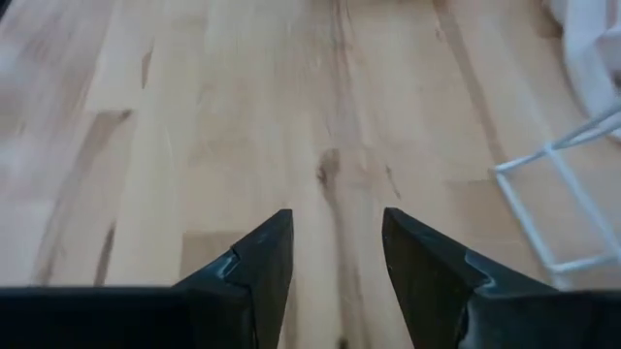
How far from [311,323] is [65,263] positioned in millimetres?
159

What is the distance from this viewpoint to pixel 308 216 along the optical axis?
0.217 meters

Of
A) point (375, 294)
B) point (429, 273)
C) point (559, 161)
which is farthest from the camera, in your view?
point (559, 161)

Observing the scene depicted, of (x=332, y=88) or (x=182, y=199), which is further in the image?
(x=332, y=88)

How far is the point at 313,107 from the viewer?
257mm

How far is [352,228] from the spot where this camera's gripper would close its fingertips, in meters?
0.108

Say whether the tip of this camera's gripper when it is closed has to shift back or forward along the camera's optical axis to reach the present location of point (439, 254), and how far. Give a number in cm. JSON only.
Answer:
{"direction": "back", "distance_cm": 3.6}

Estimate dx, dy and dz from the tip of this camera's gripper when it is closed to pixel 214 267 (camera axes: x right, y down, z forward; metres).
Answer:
(-0.030, 0.001, -0.043)

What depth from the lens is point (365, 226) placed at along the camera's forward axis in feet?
0.705

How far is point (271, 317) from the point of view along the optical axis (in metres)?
0.080

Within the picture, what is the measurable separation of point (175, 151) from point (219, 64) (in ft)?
0.298

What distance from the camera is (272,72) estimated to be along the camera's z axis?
27.2 cm

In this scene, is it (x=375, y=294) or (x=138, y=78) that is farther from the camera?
(x=138, y=78)

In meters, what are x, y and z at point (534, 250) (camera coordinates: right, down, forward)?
(0.153, 0.051, 0.211)

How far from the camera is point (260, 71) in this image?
0.272m

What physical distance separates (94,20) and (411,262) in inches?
13.64

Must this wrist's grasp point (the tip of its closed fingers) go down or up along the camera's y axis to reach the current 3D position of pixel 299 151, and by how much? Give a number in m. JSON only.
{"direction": "up", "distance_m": 0.036}

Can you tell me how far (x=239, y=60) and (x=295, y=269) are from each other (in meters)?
0.185

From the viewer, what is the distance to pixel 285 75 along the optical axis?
271 mm

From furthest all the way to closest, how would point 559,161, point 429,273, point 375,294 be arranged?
point 559,161
point 375,294
point 429,273

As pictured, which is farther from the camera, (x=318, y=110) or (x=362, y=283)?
(x=318, y=110)

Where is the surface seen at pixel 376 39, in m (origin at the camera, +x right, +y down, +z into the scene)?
(0.064, -0.126, 0.292)

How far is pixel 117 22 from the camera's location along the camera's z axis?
0.949ft

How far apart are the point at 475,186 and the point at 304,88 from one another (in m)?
0.154

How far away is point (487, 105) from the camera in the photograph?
0.261 meters

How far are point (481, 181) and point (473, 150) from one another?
1.03 inches

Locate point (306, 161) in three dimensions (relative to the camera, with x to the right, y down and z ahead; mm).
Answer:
(-1, -10, 235)
